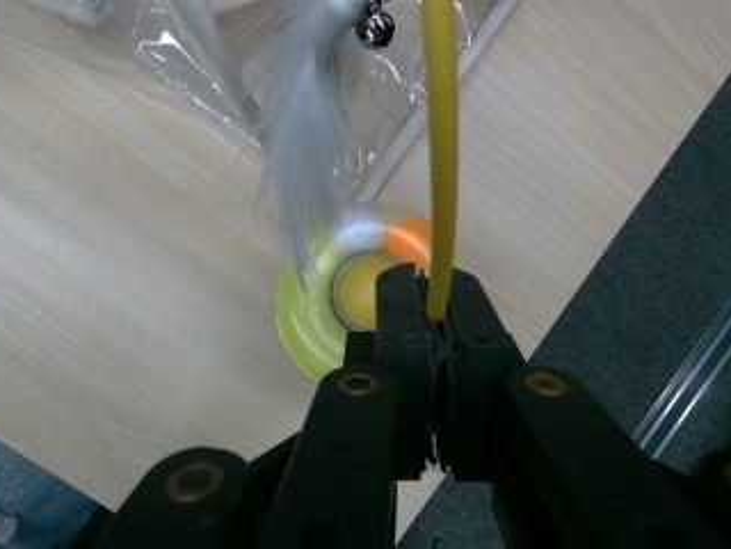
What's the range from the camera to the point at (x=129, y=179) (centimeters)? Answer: 30.9 cm
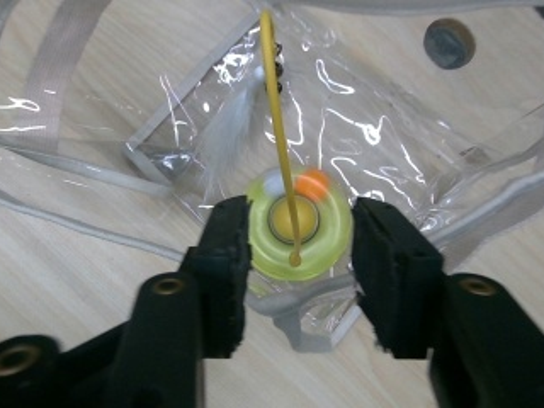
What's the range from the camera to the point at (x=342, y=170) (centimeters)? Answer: 32.8 cm
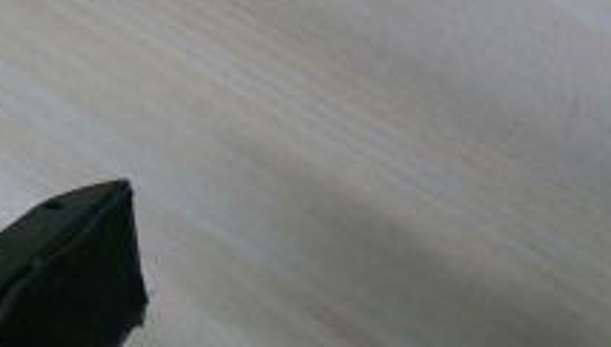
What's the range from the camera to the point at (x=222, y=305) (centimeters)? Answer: 13.6 cm
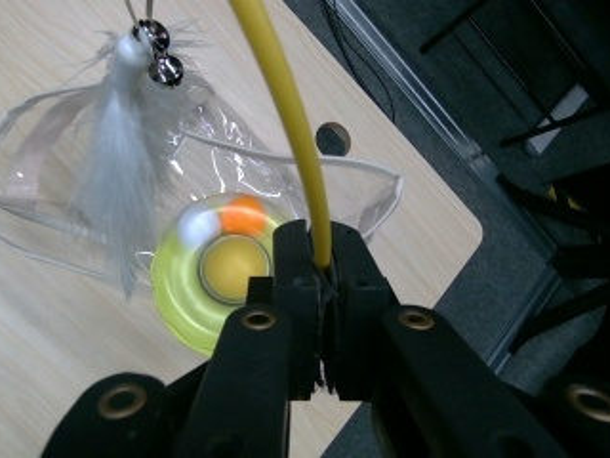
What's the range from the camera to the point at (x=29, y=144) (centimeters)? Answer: 34.4 cm
